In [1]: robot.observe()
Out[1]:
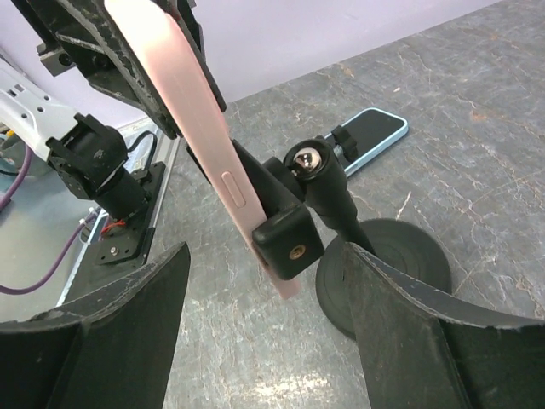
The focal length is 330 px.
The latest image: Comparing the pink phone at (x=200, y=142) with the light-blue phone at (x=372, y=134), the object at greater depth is the light-blue phone.
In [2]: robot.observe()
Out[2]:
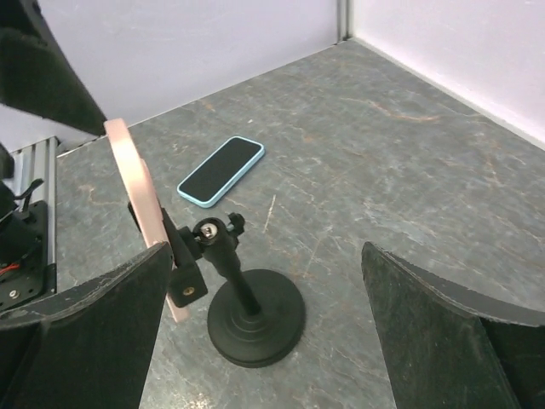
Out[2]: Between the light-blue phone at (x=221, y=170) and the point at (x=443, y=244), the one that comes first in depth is the point at (x=443, y=244).
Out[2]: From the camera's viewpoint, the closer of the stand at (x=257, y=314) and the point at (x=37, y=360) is the point at (x=37, y=360).
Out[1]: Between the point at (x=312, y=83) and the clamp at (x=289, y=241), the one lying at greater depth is the point at (x=312, y=83).
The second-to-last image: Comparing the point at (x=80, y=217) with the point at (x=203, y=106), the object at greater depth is the point at (x=80, y=217).
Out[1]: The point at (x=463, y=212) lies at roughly 31.3 cm from the camera.
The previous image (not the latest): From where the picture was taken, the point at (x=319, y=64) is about 67.4 cm away.
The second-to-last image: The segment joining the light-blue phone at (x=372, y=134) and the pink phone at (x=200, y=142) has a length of 35.5 cm.
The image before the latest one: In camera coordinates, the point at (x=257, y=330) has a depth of 31.2 cm.
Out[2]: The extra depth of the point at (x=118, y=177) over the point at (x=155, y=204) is 40.8 cm.
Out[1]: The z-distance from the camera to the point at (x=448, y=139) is 38.0 cm.
